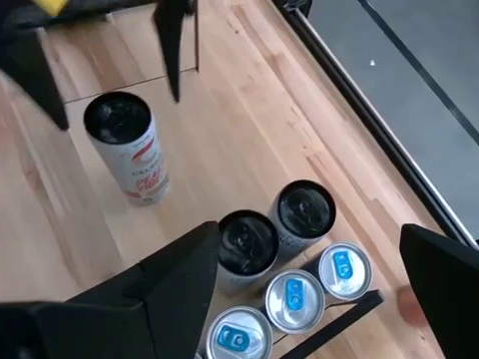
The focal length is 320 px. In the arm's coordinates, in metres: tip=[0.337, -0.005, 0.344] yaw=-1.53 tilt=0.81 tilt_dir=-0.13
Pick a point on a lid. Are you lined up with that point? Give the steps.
Lid: at (295, 297)
Spot straight below the gripper: (260, 291)
Error right in the picture ≈ 0.029 m
Error up in the picture ≈ -0.005 m
Picture right, in the arm's axes = (cos(yaw), sin(yaw)) = (cos(-1.53), sin(-1.53)) = (0.041, -0.999)
Picture up, in the arm's axes = (-sin(yaw), cos(yaw)) = (0.999, 0.041)
Move = error right × picture right + error up × picture up = 0.029 × (0.041, -0.999) + (-0.005) × (0.999, 0.041) = (-0.004, -0.029) m
Target = tip + move = (0.337, -0.005) + (-0.004, -0.029) = (0.333, -0.034) m
Distance to move = √((-0.004)² + (-0.029)²) = 0.029 m
Lined up (within 0.02 m)? 0.029 ≥ 0.02, so no
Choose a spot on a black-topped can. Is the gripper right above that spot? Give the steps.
Black-topped can: at (302, 214)
Spot straight below the gripper: (260, 291)
Error right in the picture ≈ 0.032 m
Error up in the picture ≈ 0.062 m
Picture right, in the arm's axes = (cos(yaw), sin(yaw)) = (cos(-1.53), sin(-1.53)) = (0.041, -0.999)
Picture up, in the arm's axes = (-sin(yaw), cos(yaw)) = (0.999, 0.041)
Move = error right × picture right + error up × picture up = 0.032 × (0.041, -0.999) + 0.062 × (0.999, 0.041) = (0.063, -0.029) m
Target = tip + move = (0.337, -0.005) + (0.063, -0.029) = (0.400, -0.034) m
Distance to move = √(0.063² + (-0.029)²) = 0.069 m
Lined up (within 0.02 m)? 0.069 ≥ 0.02, so no
